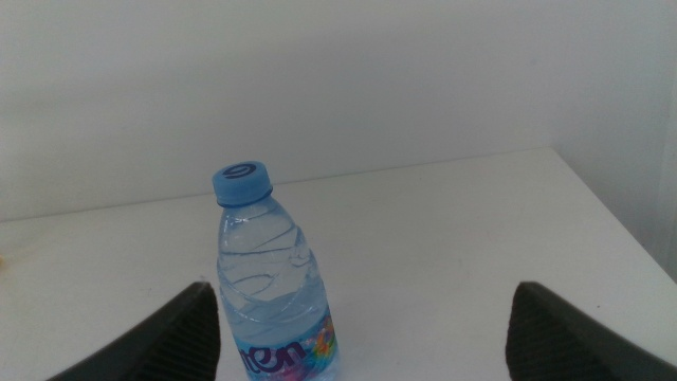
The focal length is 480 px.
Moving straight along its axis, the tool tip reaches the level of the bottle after 14.1 cm.
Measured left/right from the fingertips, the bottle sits 4.5 cm to the left.
